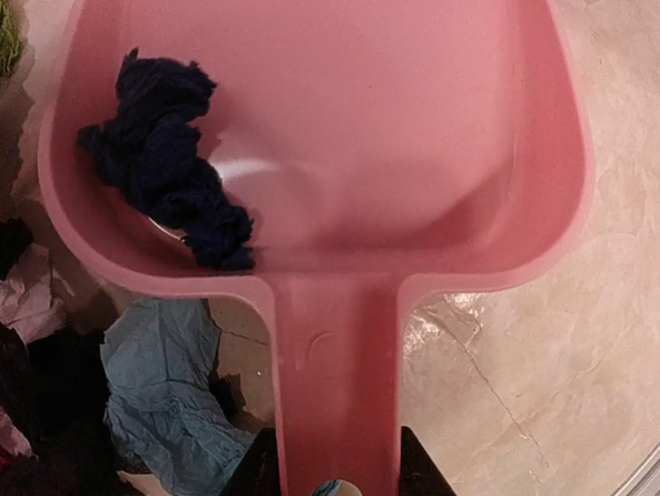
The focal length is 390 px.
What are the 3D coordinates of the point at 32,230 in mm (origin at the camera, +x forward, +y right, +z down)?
(99, -93, -6)

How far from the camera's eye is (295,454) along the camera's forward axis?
0.070 metres

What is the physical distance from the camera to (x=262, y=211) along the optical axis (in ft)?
0.336

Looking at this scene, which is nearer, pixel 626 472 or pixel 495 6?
pixel 495 6

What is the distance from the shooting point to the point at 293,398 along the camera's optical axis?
6.9cm

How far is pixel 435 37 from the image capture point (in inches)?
4.15

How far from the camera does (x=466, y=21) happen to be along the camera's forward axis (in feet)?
0.347

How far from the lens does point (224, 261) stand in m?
0.095

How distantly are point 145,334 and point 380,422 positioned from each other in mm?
60

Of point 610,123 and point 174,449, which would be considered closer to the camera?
point 174,449

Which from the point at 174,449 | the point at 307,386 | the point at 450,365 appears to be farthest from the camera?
the point at 450,365

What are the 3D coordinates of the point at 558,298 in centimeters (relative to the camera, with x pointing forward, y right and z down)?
(11.8, 7.8, 1.7)

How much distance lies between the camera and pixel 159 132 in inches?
3.50

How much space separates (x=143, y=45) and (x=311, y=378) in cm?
10.2

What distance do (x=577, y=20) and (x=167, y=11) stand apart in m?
0.147

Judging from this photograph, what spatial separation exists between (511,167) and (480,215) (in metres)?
0.018

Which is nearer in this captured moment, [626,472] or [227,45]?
[227,45]

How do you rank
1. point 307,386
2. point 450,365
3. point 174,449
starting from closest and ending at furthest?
point 307,386, point 174,449, point 450,365

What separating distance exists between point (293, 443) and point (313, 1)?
11.6 cm

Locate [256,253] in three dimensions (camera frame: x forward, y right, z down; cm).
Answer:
(10.1, -1.9, 0.1)

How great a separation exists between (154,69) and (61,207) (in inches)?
1.72

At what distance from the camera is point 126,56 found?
0.311 feet

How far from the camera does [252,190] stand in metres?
0.102
